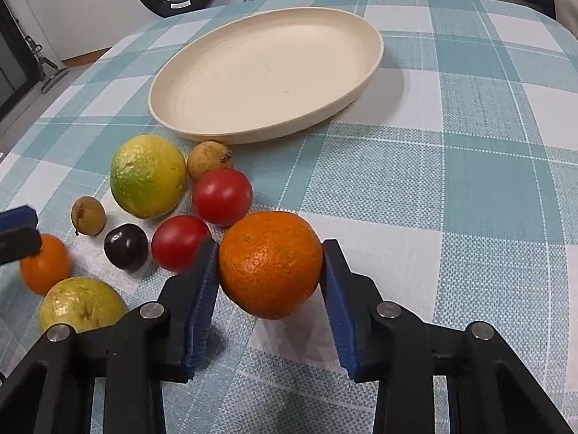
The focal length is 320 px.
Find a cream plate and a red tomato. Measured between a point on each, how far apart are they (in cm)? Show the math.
Cream plate: at (266, 75), depth ≈ 28.6 cm
Red tomato: at (222, 193), depth ≈ 16.9 cm
Gap across the image ≈ 10.2 cm
Depth gap = 28.6 - 16.9 = 11.7 cm
Straight-line distance = √(gap across the image² + depth gap²) = √(10.2² + 11.7²) = 15.5 cm
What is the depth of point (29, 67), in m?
1.932
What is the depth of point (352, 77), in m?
0.249
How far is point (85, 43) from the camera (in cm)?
187.3
